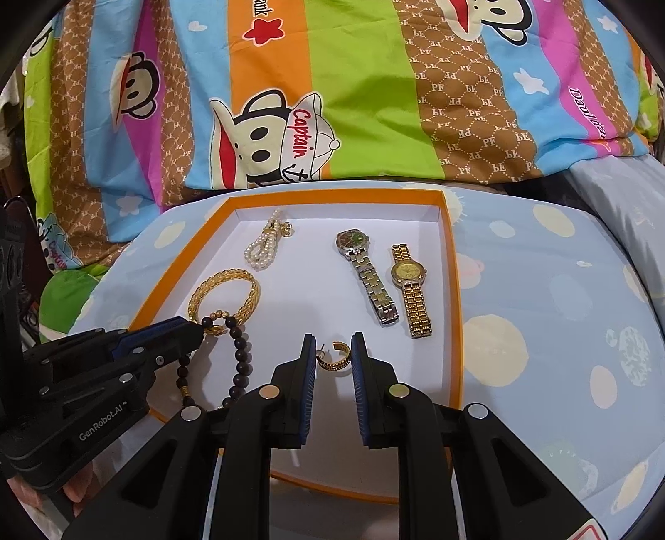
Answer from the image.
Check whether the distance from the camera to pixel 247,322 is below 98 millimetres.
no

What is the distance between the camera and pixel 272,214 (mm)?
~243 millimetres

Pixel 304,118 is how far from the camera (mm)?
~326 millimetres

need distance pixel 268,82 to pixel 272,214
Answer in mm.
~248 millimetres

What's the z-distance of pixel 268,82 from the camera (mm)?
~300 millimetres

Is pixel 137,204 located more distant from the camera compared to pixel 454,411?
yes

